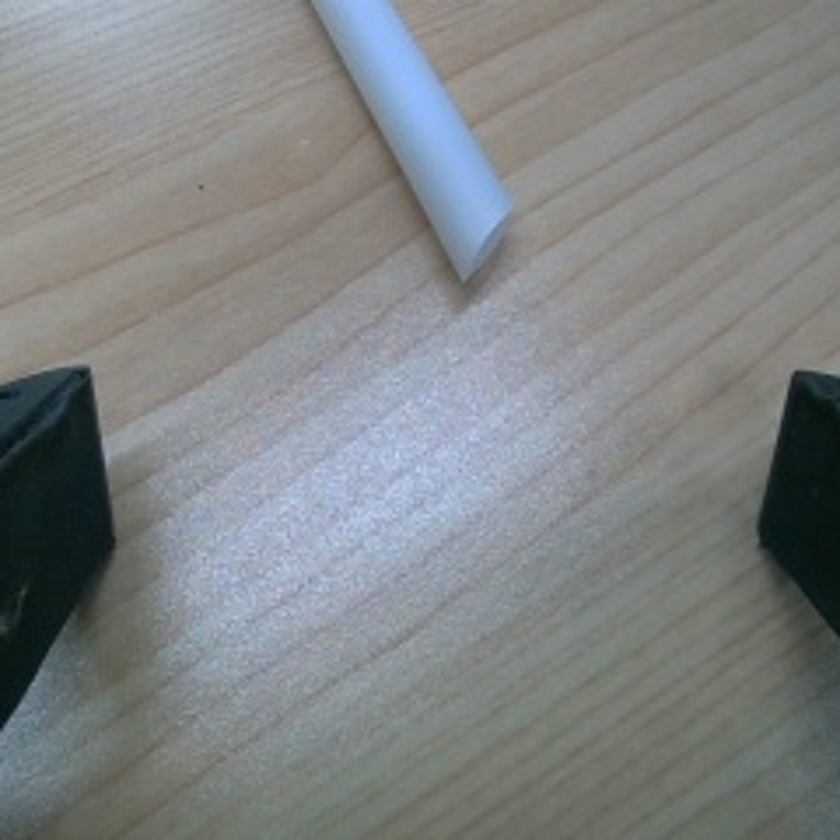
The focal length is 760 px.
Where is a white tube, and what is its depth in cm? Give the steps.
Location: (435, 148)
Opposite edges: (389, 140), (454, 105)
Size in pixels = sqrt((454 - 389)**2 + (140 - 105)**2) = 74 px
True size ~ 1.1 cm
Distance from the camera = focal length * true size / size in pixels = 760 * 1.1 / 74 = 11.3 cm
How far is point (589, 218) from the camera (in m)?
0.12
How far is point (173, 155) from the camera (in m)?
0.13
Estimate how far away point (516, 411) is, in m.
0.11
